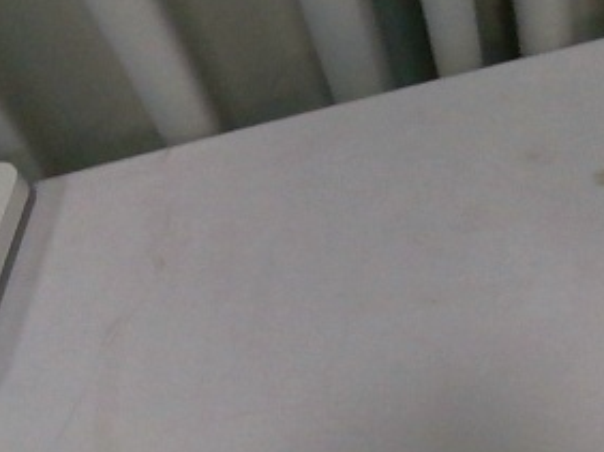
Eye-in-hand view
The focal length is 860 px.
- Which is nearer to us in this shot, pixel [442, 232] or pixel [390, 86]? Tell me briefly.
- Of pixel [442, 232] and pixel [390, 86], the lower depth value goes to pixel [442, 232].
- So is pixel [307, 76] further from the camera than 20 cm, would you say? Yes or no?
- yes
- Kindly provide the distance between pixel [106, 46] and pixel [307, 76]. Round it. Tell me briefly.
- The straight-line distance between pixel [106, 46] and pixel [307, 76] is 11 cm.
